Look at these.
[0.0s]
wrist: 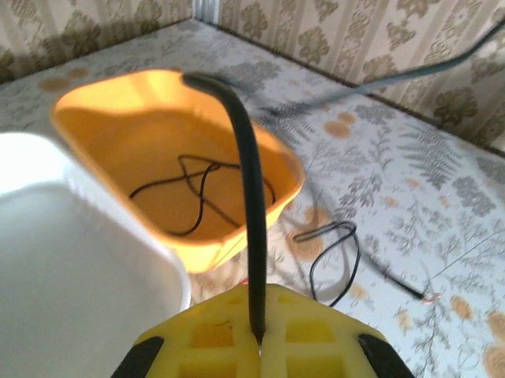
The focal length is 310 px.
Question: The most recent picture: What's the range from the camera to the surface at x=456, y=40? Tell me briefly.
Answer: About 473 millimetres from the camera.

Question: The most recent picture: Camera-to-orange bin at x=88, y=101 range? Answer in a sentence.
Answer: Its depth is about 331 millimetres.

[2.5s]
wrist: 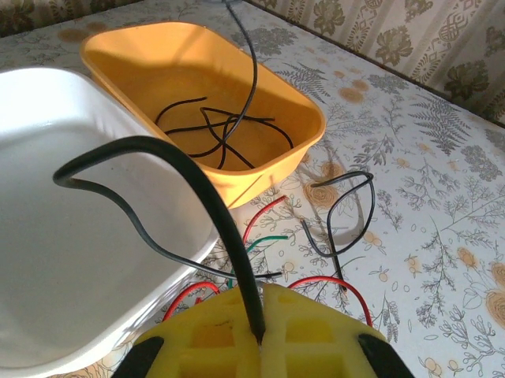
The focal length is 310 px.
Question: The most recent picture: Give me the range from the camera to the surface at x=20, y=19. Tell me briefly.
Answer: 415 millimetres from the camera.

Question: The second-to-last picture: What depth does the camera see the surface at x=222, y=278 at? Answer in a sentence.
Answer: I'd estimate 279 millimetres.

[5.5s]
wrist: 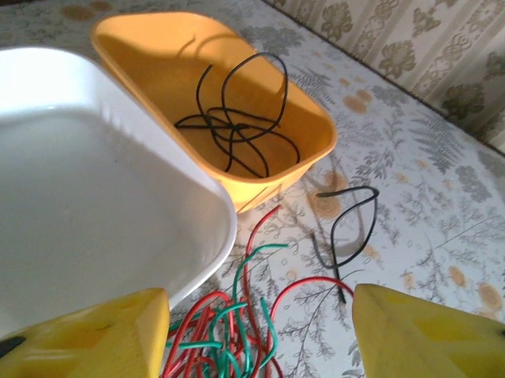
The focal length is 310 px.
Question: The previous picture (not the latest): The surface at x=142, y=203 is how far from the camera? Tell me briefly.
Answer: Approximately 275 millimetres.

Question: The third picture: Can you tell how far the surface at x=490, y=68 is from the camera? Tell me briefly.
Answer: 504 millimetres.

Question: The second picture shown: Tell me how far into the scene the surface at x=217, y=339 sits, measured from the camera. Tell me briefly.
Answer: 68 millimetres, roughly.

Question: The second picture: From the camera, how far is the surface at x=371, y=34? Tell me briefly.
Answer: Roughly 578 millimetres.

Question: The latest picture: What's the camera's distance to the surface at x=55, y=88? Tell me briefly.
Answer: 282 millimetres from the camera.

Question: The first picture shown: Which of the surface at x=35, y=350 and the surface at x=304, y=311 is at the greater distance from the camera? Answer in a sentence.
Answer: That would be the surface at x=35, y=350.

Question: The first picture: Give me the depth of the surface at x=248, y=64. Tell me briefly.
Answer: 550 millimetres, roughly.

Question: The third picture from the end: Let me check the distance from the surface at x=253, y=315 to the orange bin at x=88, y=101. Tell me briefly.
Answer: Approximately 345 millimetres.

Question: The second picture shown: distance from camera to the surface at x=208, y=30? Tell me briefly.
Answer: Approximately 373 millimetres.

